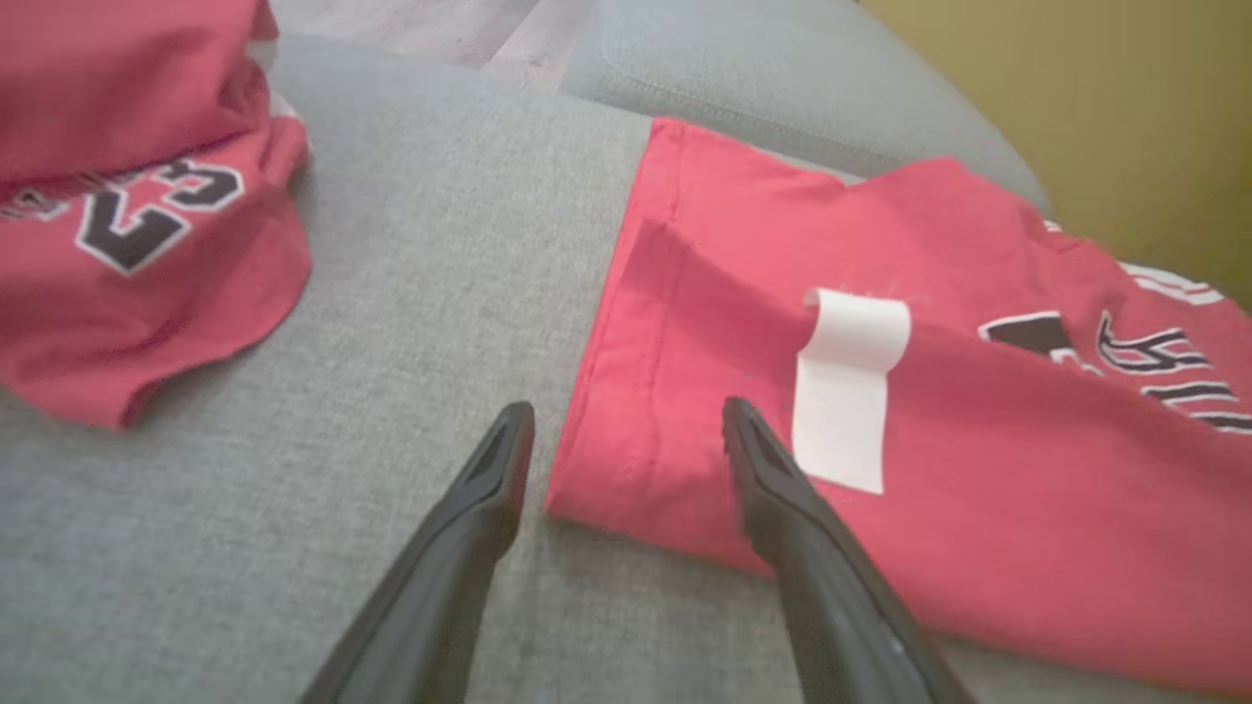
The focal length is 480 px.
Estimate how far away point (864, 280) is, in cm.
19.2
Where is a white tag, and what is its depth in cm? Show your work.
Position in the image: (854, 350)
Edges: (831, 480), (860, 298)
Size in pixels = sqrt((860 - 831)**2 + (480 - 298)**2) = 184 px
Physical size ~ 4.8 cm
Depth = focal length * physical size / size in pixels = 480 * 4.8 / 184 = 12.5 cm
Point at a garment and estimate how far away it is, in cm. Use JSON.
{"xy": [1053, 526], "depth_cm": 12.0}
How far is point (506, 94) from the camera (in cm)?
25.6
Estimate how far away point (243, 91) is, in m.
0.131
